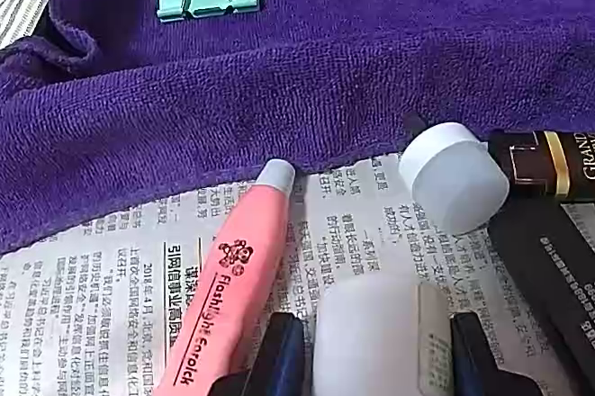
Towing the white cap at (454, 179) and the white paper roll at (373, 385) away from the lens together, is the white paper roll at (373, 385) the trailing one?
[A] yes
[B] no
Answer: A
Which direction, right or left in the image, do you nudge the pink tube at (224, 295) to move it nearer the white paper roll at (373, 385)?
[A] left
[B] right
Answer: B
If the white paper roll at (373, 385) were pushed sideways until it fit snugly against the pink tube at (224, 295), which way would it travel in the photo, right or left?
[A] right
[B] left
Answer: B
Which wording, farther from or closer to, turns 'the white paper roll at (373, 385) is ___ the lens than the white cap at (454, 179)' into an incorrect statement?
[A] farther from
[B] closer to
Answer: A
